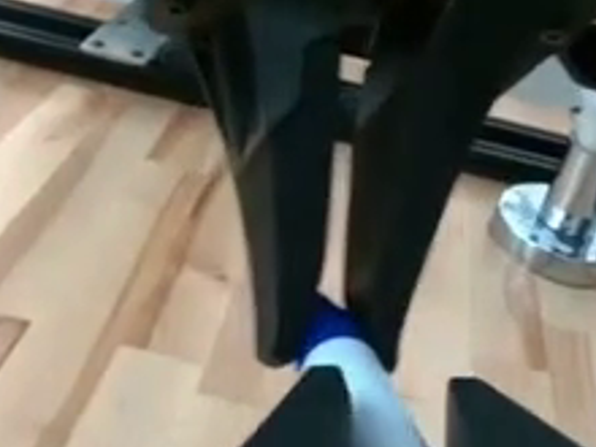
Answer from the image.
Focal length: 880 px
The estimated depth of point x=144, y=117 from the camera is 634 mm.
From point x=177, y=223 to point x=107, y=20 it is 299 mm.
From the viewpoint of this photo, point x=107, y=20 is 753 mm away.
The real-world distance between point x=494, y=201 and point x=144, y=117 is approximately 256 mm.
By my estimate, point x=177, y=223 is 525 mm from the camera.
Point x=494, y=201 has a depth from the camera of 624 mm.
The photo places point x=491, y=190 at a depth of 635 mm.
The z-distance from the camera to point x=77, y=413 is 384 mm.
